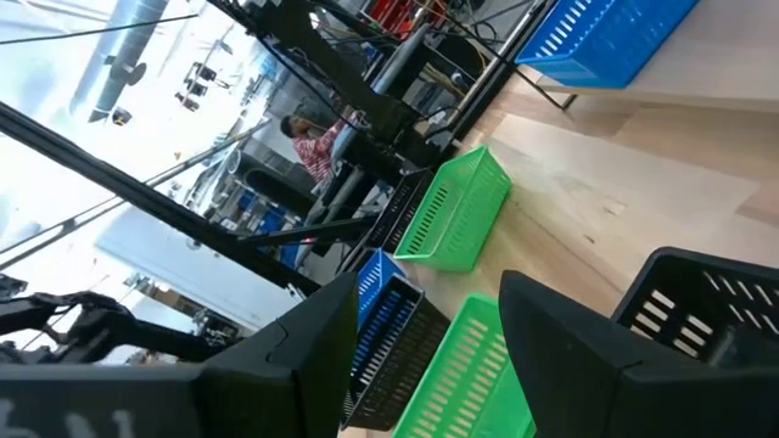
Question: What is the depth gap between the gripper fingertips and the green basket at x=466, y=403, along the approach direction only? Answer in centimetres.
Answer: ~14.1 centimetres

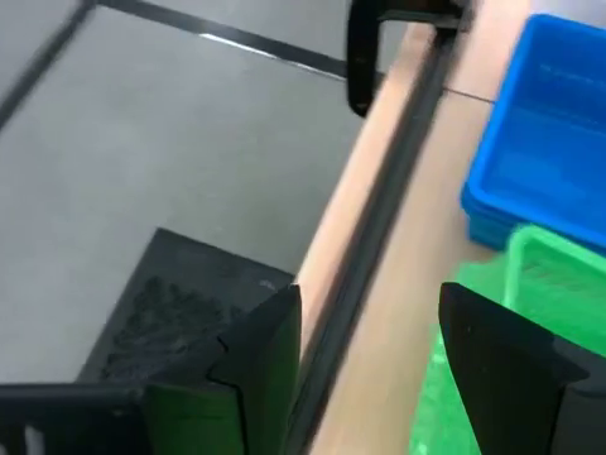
Question: What is the depth gap between the gripper fingertips and the blue basket at x=601, y=164, along the approach direction only? Answer in centimetres.
Answer: ~14.0 centimetres

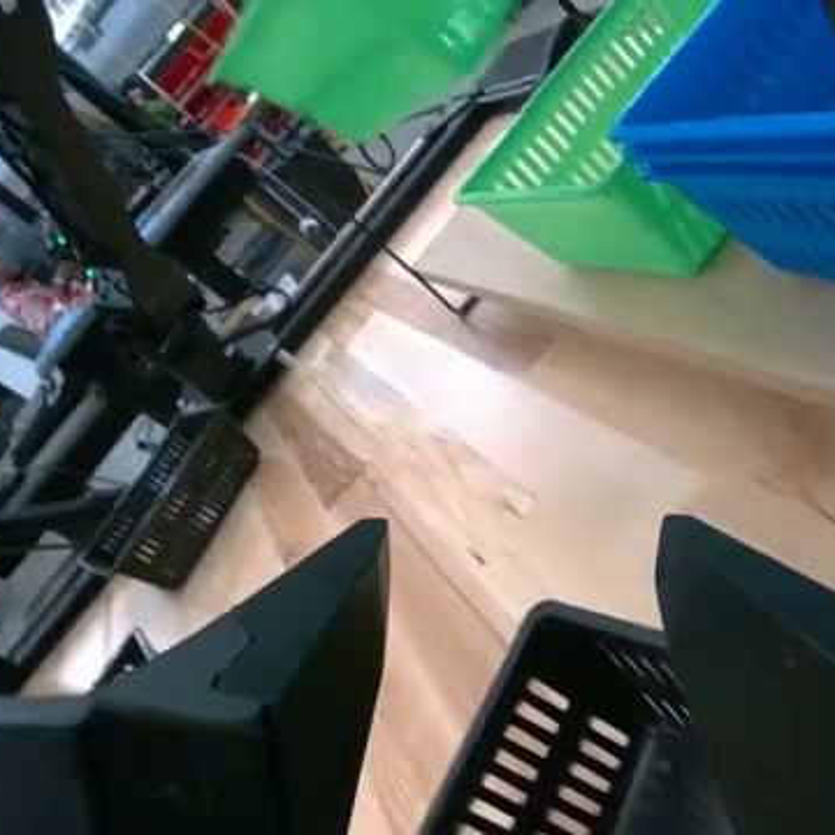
Question: What is the depth gap between the gripper fingertips and the blue basket at x=754, y=128, along the approach direction only? Answer in centimetres.
Answer: ~7.5 centimetres

